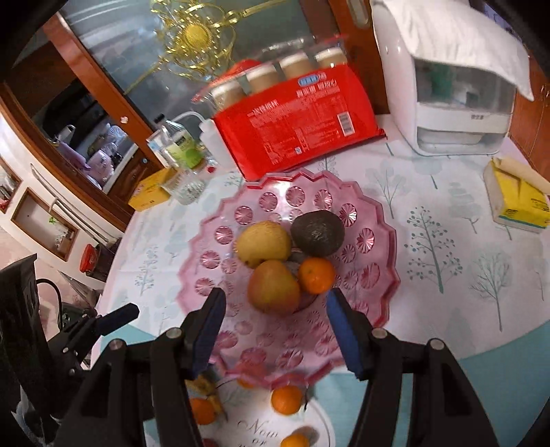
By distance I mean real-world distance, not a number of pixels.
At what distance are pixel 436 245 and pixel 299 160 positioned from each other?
0.872 ft

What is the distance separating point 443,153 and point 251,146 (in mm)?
362

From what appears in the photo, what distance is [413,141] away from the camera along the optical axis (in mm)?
280

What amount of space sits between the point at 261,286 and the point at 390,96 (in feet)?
1.34

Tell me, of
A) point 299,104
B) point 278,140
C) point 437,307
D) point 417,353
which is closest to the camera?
point 417,353

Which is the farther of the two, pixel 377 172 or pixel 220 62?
pixel 220 62

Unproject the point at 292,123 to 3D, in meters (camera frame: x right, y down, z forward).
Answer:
(0.028, -0.191, 0.319)

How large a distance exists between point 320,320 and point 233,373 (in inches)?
4.48

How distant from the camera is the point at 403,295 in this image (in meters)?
0.21

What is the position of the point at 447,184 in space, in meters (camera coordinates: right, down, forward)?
(0.281, -0.086, 0.252)

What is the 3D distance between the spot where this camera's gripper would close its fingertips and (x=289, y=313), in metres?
0.11

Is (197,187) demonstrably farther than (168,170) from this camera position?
No

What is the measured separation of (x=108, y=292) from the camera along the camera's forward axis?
1.496ft

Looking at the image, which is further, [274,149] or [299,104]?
[274,149]

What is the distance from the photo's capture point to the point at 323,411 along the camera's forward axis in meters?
0.18

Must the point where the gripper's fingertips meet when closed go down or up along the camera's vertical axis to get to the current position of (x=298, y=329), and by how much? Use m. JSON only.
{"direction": "down", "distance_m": 0.073}

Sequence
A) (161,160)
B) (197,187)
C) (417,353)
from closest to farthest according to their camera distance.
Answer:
(417,353) → (197,187) → (161,160)

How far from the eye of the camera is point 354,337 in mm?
73

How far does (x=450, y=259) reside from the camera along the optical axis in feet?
0.67

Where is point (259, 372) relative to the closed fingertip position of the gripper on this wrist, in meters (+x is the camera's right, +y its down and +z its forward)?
(-0.018, 0.099, 0.049)

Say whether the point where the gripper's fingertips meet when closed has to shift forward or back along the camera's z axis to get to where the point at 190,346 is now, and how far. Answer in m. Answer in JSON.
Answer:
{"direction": "back", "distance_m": 0.061}

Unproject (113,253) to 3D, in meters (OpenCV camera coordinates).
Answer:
(-1.207, 0.129, 1.224)

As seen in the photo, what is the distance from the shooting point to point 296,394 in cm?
18.0

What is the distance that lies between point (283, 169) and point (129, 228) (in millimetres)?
539

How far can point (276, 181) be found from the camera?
11.86 inches

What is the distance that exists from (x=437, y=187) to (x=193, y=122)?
56.0 centimetres

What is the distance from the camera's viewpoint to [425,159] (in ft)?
0.95
